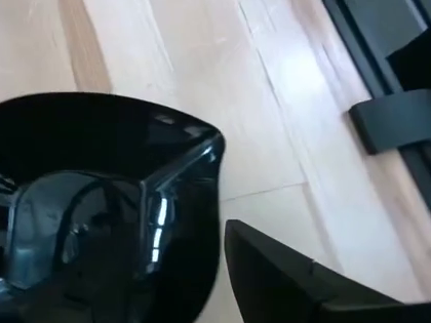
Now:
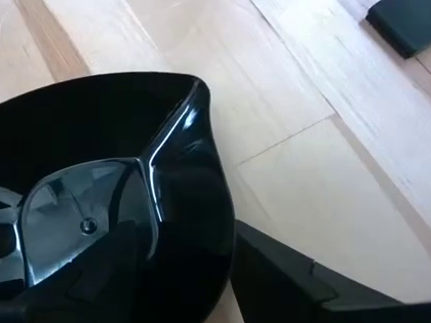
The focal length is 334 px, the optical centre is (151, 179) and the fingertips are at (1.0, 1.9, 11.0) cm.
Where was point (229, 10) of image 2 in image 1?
[242, 63]
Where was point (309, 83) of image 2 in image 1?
[292, 151]
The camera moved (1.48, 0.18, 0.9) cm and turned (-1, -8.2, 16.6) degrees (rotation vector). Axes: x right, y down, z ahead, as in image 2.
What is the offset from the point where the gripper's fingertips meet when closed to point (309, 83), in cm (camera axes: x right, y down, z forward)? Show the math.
Match in image 1: (292, 151)
Lens distortion: small
With the camera's turn undone = (292, 151) rotated by (1, 8.2, -16.6) degrees = (336, 94)
Shift in x = 336 - 309 = 27 px
Pixels from centre = 336 - 151 = 185 px
Depth = (focal length × move right - pixels from centre × move ahead) / shift = (334 × 1.48 - 185 × 0.9) / 27 = (494.32 - 166.5) / 27 = 327.82 / 27 = 12.1 cm
Right of the camera = (x - centre x) × depth / focal length = (309 - 151) × 12.1 / 334 = 5.7 cm
Down from the camera = (y - centre y) × depth / focal length = (83 - 179) × 12.1 / 334 = -3.5 cm
Offset = (right, down, depth) - fingertips = (5.7, -3.5, 12.1) - (1.0, 1.9, 11.0) = (4.7, -5.4, 1.1) cm
Would closing now pinch that exact spot? no
